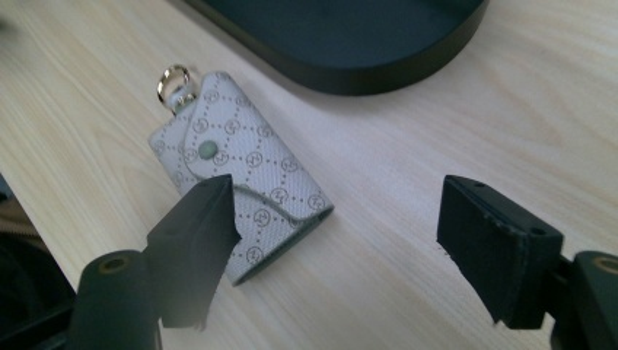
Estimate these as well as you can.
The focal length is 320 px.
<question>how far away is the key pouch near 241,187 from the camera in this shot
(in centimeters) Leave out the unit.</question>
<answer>15.6</answer>
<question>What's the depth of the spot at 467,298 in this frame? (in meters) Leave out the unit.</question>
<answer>0.148</answer>
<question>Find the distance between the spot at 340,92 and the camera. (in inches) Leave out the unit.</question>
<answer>7.3</answer>
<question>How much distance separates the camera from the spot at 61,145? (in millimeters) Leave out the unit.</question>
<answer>226</answer>
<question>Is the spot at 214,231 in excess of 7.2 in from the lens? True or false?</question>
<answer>false</answer>
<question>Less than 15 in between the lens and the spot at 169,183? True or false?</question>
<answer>true</answer>
